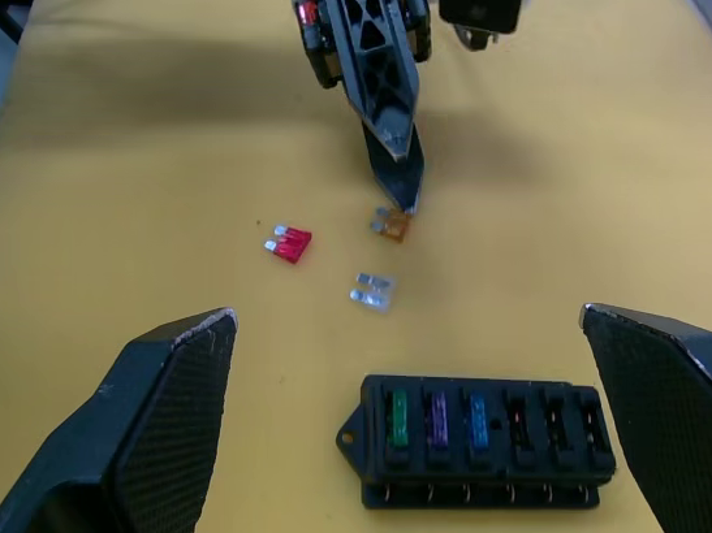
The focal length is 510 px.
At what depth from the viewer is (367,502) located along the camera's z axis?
18.1 centimetres

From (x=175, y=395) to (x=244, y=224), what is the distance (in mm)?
190

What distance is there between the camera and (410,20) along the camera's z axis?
24.1 centimetres

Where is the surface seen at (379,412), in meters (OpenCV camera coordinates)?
(0.008, 0.053, 0.184)

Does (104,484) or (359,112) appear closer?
(104,484)

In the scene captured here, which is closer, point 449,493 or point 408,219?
point 449,493

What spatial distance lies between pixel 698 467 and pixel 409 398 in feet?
0.416

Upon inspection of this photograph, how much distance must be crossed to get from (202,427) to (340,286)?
0.534ft

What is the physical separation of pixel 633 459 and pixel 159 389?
0.077 metres

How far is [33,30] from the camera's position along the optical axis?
0.313m

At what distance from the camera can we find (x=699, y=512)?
0.067m

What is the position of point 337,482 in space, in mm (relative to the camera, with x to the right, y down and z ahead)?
(-7, 83, 194)

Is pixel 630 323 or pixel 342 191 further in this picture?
pixel 342 191

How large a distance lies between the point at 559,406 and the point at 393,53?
6.52 inches

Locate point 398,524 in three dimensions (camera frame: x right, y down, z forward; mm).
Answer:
(16, 97, 189)

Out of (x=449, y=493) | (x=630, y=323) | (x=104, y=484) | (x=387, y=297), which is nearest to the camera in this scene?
(x=104, y=484)

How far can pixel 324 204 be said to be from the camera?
26.7 centimetres

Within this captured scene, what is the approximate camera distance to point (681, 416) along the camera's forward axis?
0.233 feet

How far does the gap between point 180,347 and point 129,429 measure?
0.055ft

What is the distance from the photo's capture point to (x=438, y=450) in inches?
6.95

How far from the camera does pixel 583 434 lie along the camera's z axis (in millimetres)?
185

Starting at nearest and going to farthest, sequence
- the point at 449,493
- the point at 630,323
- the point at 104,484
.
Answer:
the point at 104,484
the point at 630,323
the point at 449,493

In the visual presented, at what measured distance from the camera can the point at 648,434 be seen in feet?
0.261
